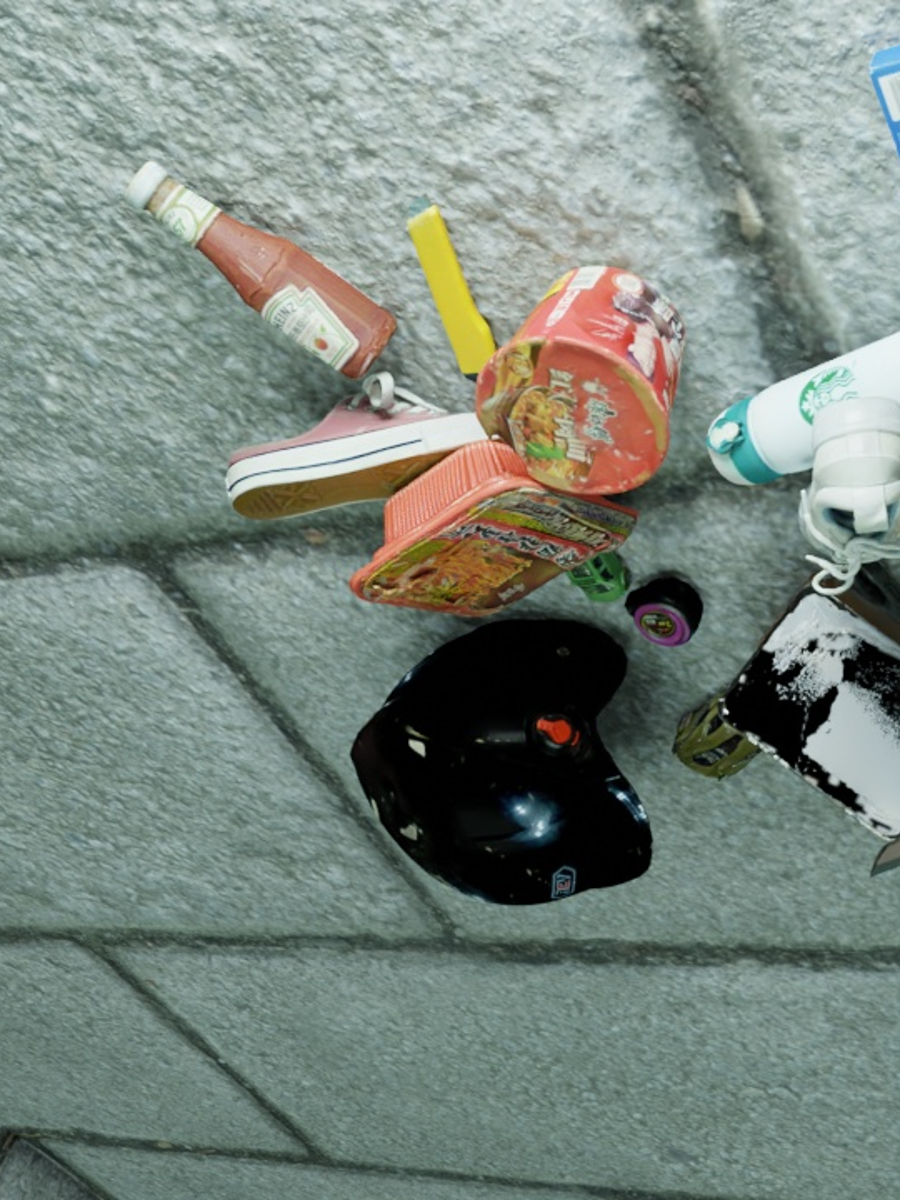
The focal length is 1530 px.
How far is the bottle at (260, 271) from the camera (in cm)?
110.8
